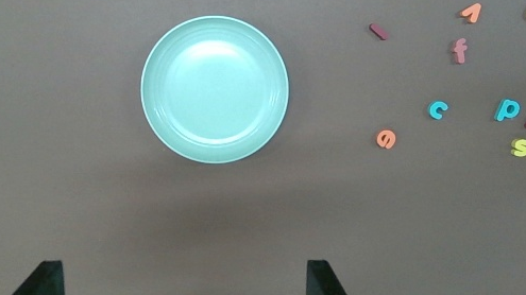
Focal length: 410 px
Operator: Determine if the end effector, advanced 220 mm along its pointing direction, would still be short of the green plate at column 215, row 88. Yes or no?
Robot: Yes.
Operator: does the gripper's pointing line pass within 42 mm of the green plate
Yes or no?
Robot: No.
